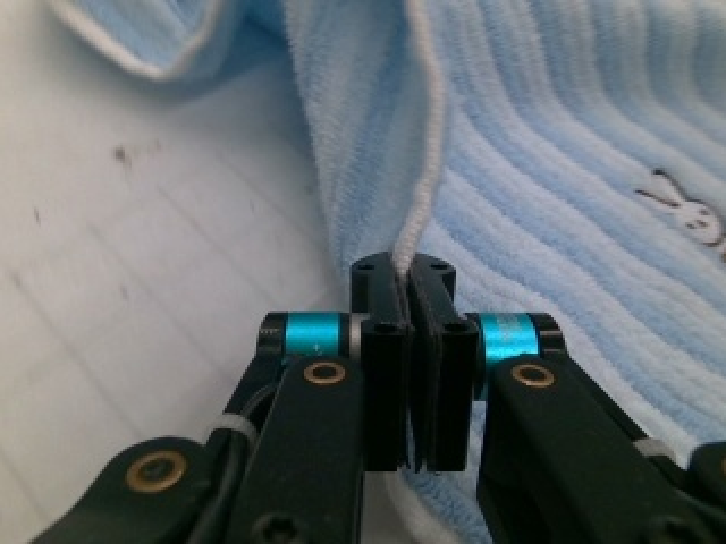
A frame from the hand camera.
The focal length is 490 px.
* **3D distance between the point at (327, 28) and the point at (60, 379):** 0.102 m
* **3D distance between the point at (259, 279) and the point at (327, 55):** 0.059 m
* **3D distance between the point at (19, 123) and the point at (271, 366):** 0.113 m
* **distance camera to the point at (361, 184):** 0.121 m
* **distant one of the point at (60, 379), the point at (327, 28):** The point at (327, 28)
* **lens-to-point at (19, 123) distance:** 0.133 m
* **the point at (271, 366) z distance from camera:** 0.079 m
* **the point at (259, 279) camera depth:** 0.120 m
